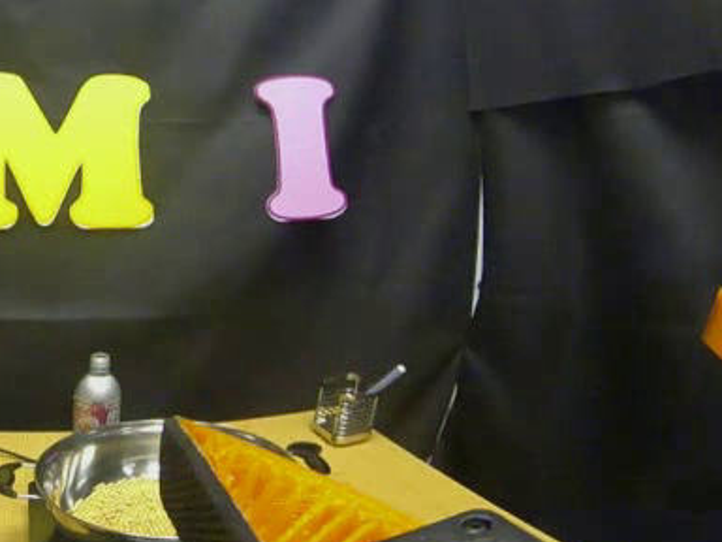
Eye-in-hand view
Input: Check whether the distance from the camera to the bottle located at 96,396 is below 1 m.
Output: yes
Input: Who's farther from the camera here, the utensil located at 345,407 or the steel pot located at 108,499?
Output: the utensil
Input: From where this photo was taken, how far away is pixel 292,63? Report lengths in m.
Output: approx. 1.10 m
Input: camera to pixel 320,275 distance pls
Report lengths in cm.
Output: approx. 114 cm
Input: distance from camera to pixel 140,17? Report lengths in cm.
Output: approx. 93 cm
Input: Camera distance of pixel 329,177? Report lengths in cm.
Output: approx. 114 cm
